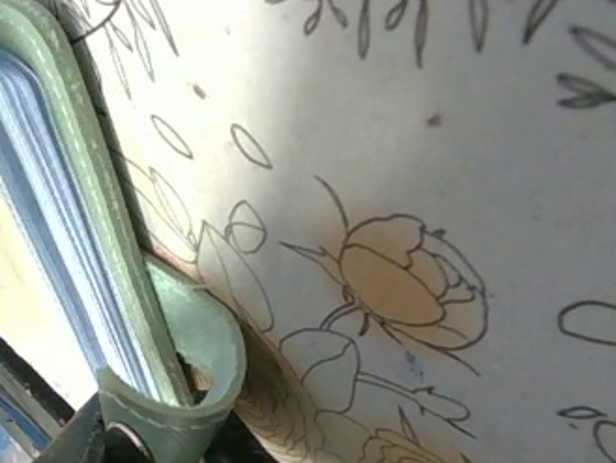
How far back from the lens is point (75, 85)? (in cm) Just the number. 10.4
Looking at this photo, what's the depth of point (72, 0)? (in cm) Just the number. 9.8
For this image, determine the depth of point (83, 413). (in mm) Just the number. 122
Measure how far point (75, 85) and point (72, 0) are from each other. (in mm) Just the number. 11
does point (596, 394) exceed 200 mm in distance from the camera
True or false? False
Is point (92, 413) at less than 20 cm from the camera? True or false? True
